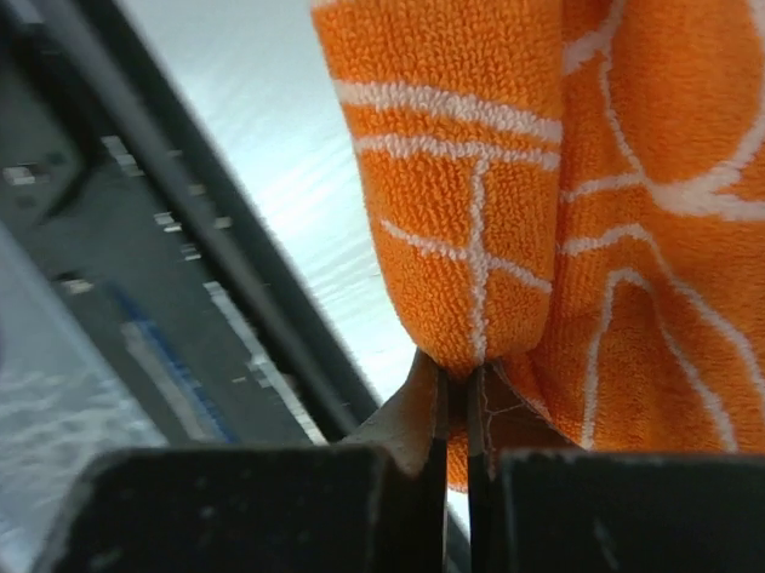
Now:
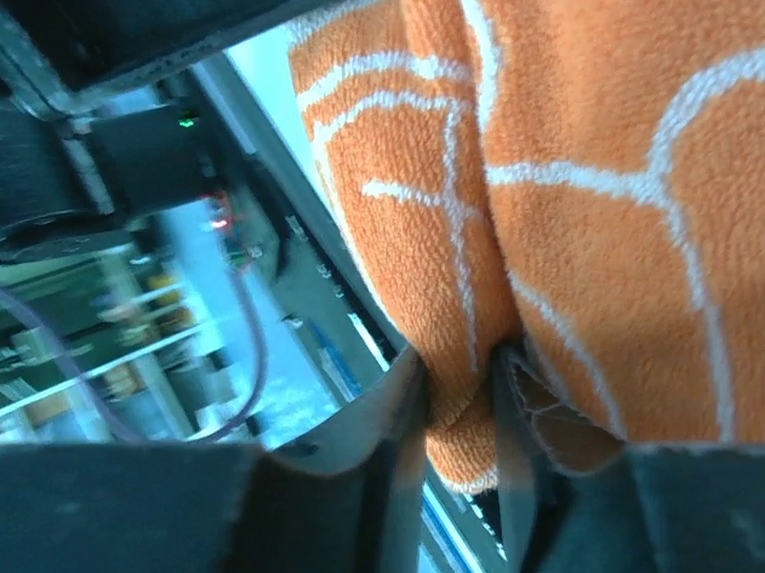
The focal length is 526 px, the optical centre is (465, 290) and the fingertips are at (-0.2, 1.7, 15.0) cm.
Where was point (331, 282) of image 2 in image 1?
[178, 239]
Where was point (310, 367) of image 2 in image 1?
[82, 344]
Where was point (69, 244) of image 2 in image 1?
out of view
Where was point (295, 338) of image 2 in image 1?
[60, 304]
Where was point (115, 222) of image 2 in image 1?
out of view
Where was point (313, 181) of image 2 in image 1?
[185, 90]
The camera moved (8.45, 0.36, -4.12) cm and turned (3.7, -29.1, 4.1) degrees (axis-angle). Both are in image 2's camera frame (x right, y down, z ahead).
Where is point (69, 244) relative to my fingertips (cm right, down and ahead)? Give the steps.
In image 1: out of view, so can't triangulate
Depth ≈ 29.3 cm
Right of the camera ≈ -22.3 cm
Down from the camera ≈ -2.6 cm
Offset = (right, down, depth) - fingertips = (-22.3, -2.6, 29.3) - (-0.2, 1.7, 15.0) = (-22.1, -4.3, 14.3) cm
Between the fingers? no
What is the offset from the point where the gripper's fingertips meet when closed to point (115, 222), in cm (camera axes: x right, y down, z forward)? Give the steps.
In image 1: out of view, so can't triangulate
Depth ≈ 31.0 cm
Right of the camera ≈ -20.8 cm
Down from the camera ≈ -4.1 cm
Offset = (right, down, depth) - fingertips = (-20.8, -4.1, 31.0) - (-0.2, 1.7, 15.0) = (-20.6, -5.8, 16.0) cm
Between the fingers? no
